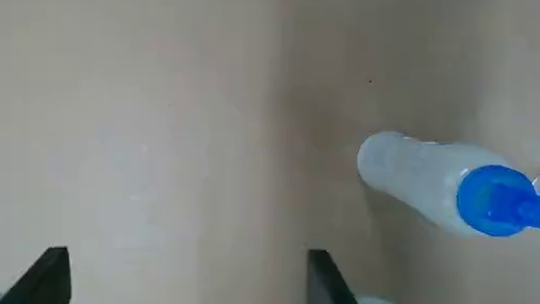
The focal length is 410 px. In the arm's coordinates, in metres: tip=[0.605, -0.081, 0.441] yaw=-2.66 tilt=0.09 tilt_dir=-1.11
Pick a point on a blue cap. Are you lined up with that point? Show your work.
Blue cap: at (499, 204)
Where the gripper would land: (210, 149)
Offset right in the image ≈ 0.252 m
Offset up in the image ≈ -0.025 m
Image right, in the arm's axes = (cos(yaw), sin(yaw)) = (cos(-2.66), sin(-2.66)) = (-0.886, -0.463)
Image up, in the arm's axes = (-sin(yaw), cos(yaw)) = (0.463, -0.886)
Move = offset right * image right + offset up * image up = 0.252 * (-0.886, -0.463) + (-0.025) * (0.463, -0.886) = (-0.235, -0.095) m
Goal = tip + move = (0.605, -0.081) + (-0.235, -0.095) = (0.370, -0.176) m
Length of the move = sqrt((-0.235)^2 + (-0.095)^2) = 0.253 m
Lined up (within 0.02 m)? 0.253 >= 0.02, so no
